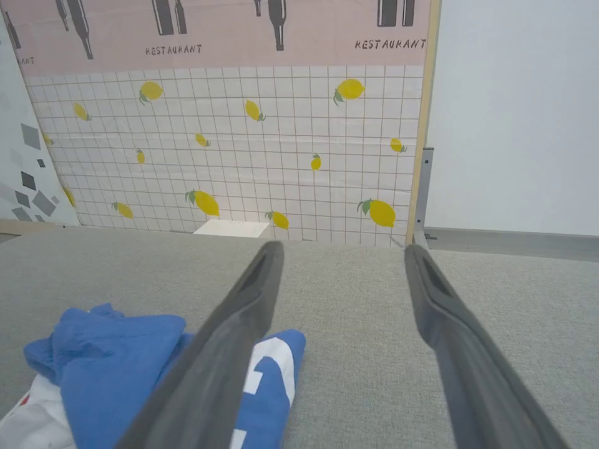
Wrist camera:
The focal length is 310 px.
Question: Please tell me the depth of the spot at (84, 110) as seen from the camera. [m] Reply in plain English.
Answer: Relative to the camera, the spot at (84, 110) sits at a depth of 0.964 metres.

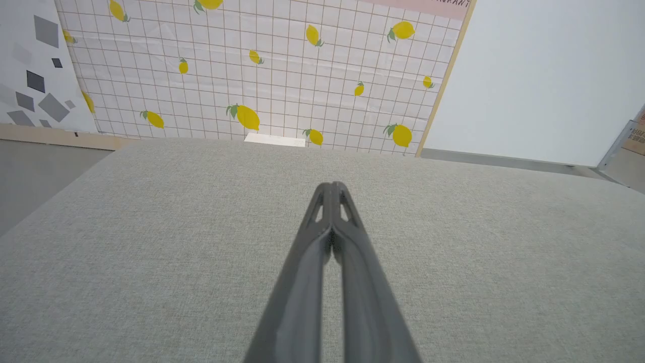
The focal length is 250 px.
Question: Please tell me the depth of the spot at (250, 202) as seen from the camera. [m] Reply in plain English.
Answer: Relative to the camera, the spot at (250, 202) sits at a depth of 0.281 metres.

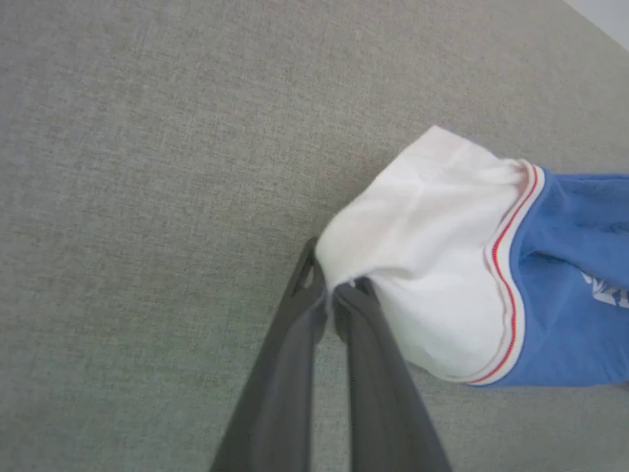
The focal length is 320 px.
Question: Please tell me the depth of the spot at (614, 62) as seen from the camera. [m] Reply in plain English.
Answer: Relative to the camera, the spot at (614, 62) sits at a depth of 0.327 metres.

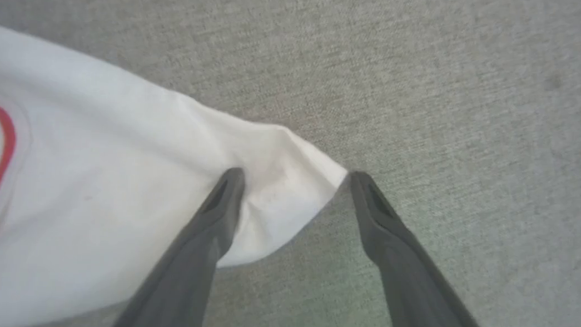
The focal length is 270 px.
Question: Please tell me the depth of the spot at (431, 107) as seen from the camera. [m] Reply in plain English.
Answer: Relative to the camera, the spot at (431, 107) sits at a depth of 0.103 metres.

